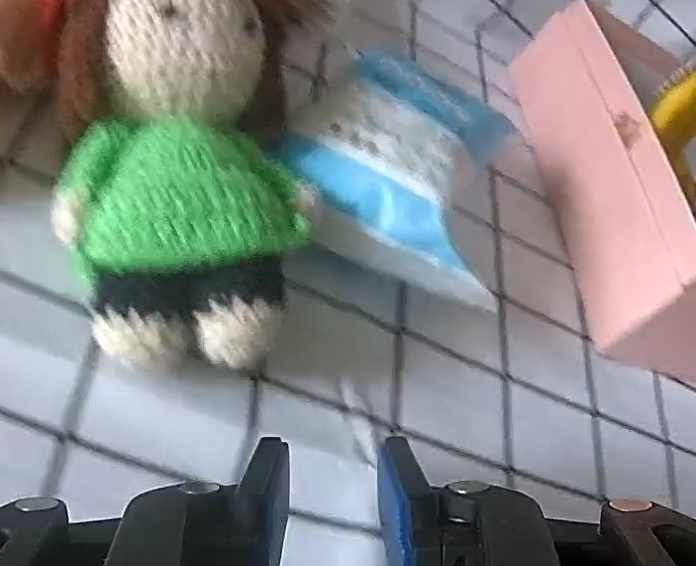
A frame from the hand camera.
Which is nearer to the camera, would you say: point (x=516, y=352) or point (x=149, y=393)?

Point (x=149, y=393)

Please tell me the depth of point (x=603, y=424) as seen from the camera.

Around 0.29m

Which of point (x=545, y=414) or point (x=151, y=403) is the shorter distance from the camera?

Point (x=151, y=403)

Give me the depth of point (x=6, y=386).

Around 0.18m

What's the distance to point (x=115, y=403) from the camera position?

Around 0.19m

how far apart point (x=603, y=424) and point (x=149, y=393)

Around 0.19m

